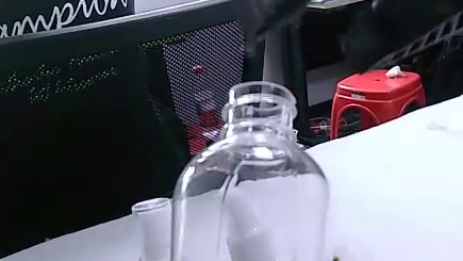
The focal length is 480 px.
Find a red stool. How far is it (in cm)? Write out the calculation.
Position in the image: (382, 98)
Edge pixels: (332, 110), (420, 82)
Size in pixels = √((420 − 332)² + (110 − 82)²) = 92 px
Real size ≈ 34.0 cm
Depth = focal length × real size / size in pixels = 480 × 34.0 / 92 = 177.4 cm
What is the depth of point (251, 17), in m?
0.116
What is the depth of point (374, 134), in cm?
63.5
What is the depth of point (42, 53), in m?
0.509
